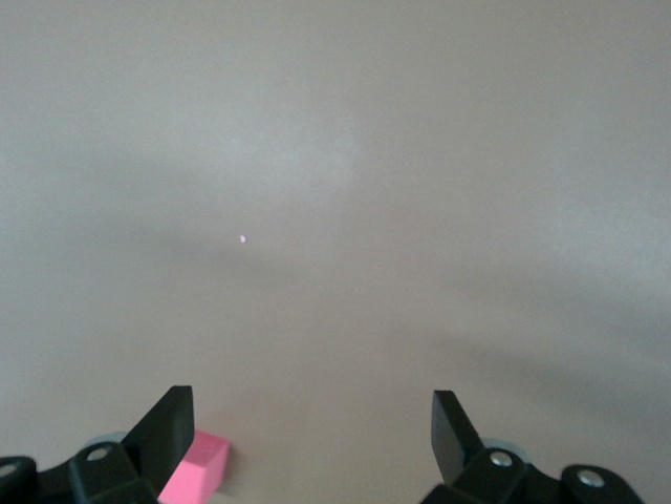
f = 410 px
Camera-wise, pixel (214, 408) or pixel (427, 186), which is closer?
(1) pixel (214, 408) (2) pixel (427, 186)
2
Say how far pixel (136, 296) is from the red block at pixel (199, 466).
(1) 21.4 cm (2) 92.6 cm (3) 192.6 cm (4) 44.5 cm
1
checking depth order, pixel (136, 296) or pixel (466, 34) nearer the camera?
(1) pixel (136, 296) (2) pixel (466, 34)
2
Let me know the depth of the red block at pixel (199, 466).
(1) 23.0 cm (2) 87.2 cm (3) 11.8 cm (4) 44.7 cm
4
what is distance of pixel (201, 121) to the camera
(1) 27.3 cm (2) 16.1 cm (3) 46.3 cm
3
